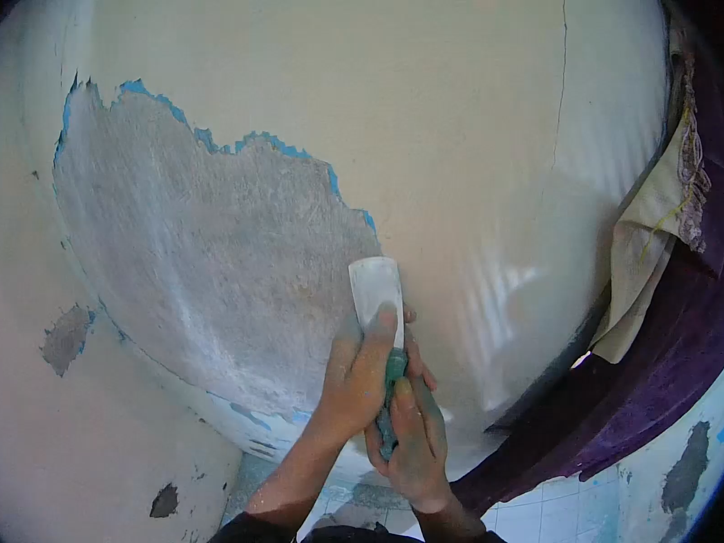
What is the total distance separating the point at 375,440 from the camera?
0.672 feet

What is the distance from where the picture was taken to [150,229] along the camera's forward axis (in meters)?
0.256

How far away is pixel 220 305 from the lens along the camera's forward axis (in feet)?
1.053

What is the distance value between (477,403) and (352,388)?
0.285 meters

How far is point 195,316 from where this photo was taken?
354 millimetres

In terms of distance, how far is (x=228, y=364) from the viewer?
43.4cm

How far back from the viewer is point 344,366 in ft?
0.658

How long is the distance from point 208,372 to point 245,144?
486 millimetres

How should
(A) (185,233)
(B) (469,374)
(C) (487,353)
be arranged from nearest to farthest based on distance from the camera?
1. (A) (185,233)
2. (C) (487,353)
3. (B) (469,374)

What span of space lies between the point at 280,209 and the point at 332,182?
0.052 m

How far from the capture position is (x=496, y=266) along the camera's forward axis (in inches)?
8.43

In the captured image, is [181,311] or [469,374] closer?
[469,374]

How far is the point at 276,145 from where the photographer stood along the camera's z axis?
183mm

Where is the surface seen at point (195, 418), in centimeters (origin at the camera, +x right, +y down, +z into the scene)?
(-62.0, 55.3, 80.6)

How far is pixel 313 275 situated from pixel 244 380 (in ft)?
1.109

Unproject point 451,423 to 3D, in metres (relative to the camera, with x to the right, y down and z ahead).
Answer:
(0.164, 0.269, 0.426)

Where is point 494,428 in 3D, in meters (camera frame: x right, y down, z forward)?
(0.267, 0.303, 0.437)

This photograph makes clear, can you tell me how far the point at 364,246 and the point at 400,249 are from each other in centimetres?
2.9

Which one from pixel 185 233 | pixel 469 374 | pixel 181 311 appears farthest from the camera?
pixel 181 311

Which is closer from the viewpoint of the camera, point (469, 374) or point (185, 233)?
point (185, 233)

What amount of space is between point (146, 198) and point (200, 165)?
97 mm

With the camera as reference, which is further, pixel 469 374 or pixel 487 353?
pixel 469 374

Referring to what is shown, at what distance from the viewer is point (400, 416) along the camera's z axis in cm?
19.4
